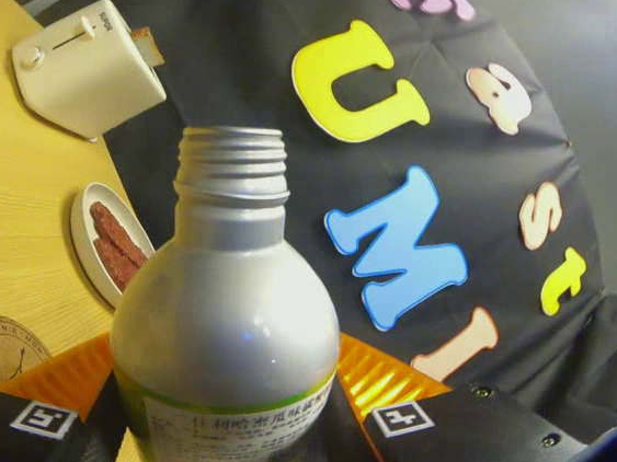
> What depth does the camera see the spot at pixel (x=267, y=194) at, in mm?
Approximately 88 mm.
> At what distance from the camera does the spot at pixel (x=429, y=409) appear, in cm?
Approximately 8.0 cm.
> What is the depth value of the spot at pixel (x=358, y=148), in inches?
Approximately 30.7 in.
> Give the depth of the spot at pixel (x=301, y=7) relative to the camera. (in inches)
Approximately 29.5 in.
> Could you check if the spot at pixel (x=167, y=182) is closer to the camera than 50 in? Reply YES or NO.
YES.
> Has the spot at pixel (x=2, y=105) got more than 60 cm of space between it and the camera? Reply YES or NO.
NO.
